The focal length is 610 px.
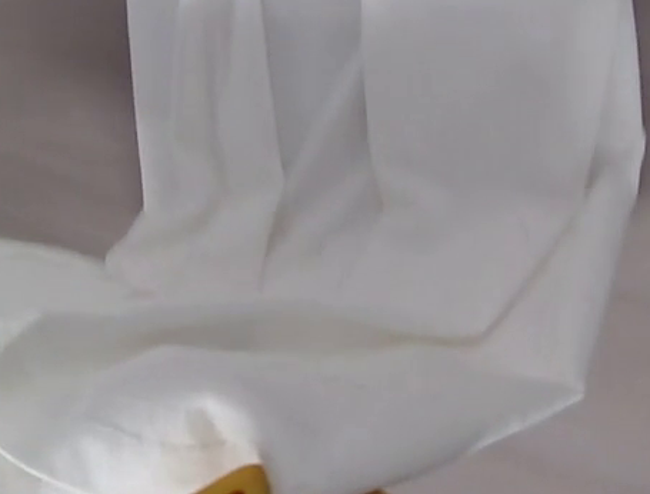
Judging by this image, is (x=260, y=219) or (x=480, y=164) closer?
(x=480, y=164)

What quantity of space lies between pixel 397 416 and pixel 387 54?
18.4 cm

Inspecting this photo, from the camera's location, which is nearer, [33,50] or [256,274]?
[256,274]

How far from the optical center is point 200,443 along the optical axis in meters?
0.097

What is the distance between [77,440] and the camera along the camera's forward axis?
0.108 metres

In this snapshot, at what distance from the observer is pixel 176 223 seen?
32.7cm

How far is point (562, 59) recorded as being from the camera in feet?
0.673

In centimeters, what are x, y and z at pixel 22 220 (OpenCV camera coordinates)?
(-25.1, -1.8, 45.5)

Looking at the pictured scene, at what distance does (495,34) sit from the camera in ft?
0.708

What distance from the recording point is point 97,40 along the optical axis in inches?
13.91

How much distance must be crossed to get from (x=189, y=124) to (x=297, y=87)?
0.073 m

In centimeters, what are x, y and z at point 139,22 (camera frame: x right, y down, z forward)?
(-11.0, -13.2, 32.8)

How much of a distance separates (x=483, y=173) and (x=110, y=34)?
0.817 ft

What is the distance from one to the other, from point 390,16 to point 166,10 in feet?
0.477

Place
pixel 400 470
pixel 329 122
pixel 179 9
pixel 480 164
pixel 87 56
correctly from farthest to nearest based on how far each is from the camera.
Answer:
pixel 87 56 > pixel 179 9 > pixel 329 122 > pixel 480 164 > pixel 400 470

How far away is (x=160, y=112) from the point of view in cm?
33.4

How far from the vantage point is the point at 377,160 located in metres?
0.256

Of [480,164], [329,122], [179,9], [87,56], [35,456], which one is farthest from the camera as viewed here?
[87,56]

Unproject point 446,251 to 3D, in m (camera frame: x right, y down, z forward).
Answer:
(0.049, 0.002, 0.242)

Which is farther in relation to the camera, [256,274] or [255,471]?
[256,274]

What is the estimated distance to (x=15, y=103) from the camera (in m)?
0.426

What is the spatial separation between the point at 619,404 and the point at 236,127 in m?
0.228

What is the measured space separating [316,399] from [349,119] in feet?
0.615
